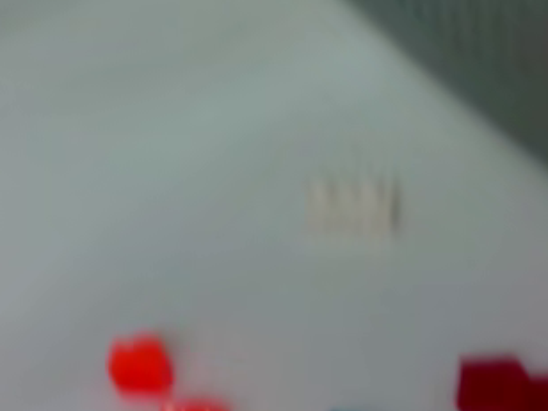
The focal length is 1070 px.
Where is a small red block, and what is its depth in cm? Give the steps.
Position in the image: (141, 369)
Edge pixels: (109, 364), (171, 364)
Size in pixels = 171 - 109 = 62 px
Real size ~ 1.9 cm
Distance from the camera = focal length * real size / size in pixels = 1070 * 1.9 / 62 = 32.8 cm
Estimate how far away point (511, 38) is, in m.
0.311
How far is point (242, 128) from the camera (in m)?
0.391
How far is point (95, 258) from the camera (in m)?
0.368
